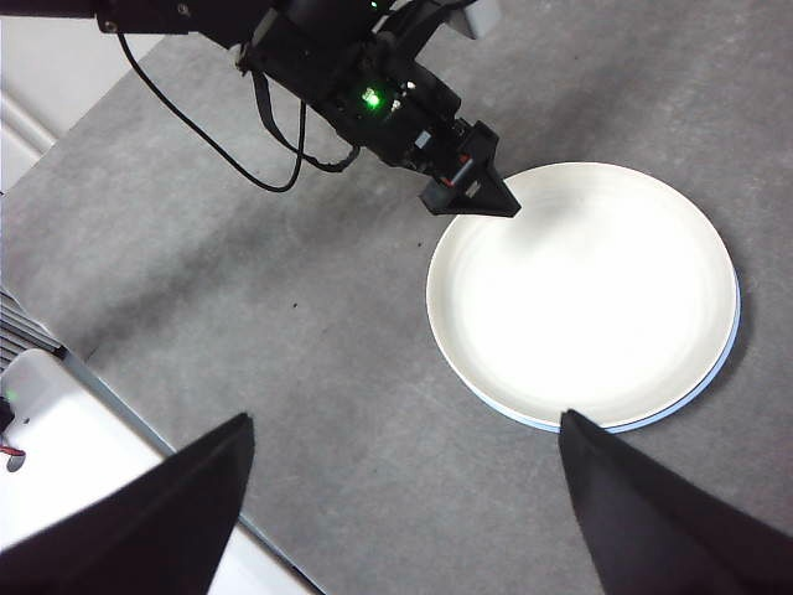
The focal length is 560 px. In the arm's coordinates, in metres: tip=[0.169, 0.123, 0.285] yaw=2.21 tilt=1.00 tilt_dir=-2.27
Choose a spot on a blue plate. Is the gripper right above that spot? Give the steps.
Blue plate: at (679, 403)
Spot straight below the gripper: (553, 583)
Offset right in the image ≈ 0.091 m
Offset up in the image ≈ 0.093 m
Image right, in the arm's axes = (cos(yaw), sin(yaw)) = (cos(2.21), sin(2.21)) = (-0.597, 0.803)
Image up, in the arm's axes = (-sin(yaw), cos(yaw)) = (-0.803, -0.597)
Move = offset right × image right + offset up × image up = 0.091 × (-0.597, 0.803) + 0.093 × (-0.803, -0.597) = (-0.129, 0.018) m
New position = tip + move = (0.169, 0.123) + (-0.129, 0.018) = (0.040, 0.141) m
Distance to move = √((-0.129)² + 0.018²) = 0.130 m
Lined up (within 0.02 m)? 0.130 ≥ 0.02, so no
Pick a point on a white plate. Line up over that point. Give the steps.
White plate: at (584, 290)
Spot straight below the gripper: (553, 583)
Offset right in the image ≈ 0.050 m
Offset up in the image ≈ 0.190 m
Image right, in the arm's axes = (cos(yaw), sin(yaw)) = (cos(2.21), sin(2.21)) = (-0.597, 0.803)
Image up, in the arm's axes = (-sin(yaw), cos(yaw)) = (-0.803, -0.597)
Move = offset right × image right + offset up × image up = 0.050 × (-0.597, 0.803) + 0.190 × (-0.803, -0.597) = (-0.182, -0.073) m
New position = tip + move = (0.169, 0.123) + (-0.182, -0.073) = (-0.013, 0.050) m
Distance to move = √((-0.182)² + (-0.073)²) = 0.196 m
Already lined up (within 0.02 m)? 0.196 ≥ 0.02, so no
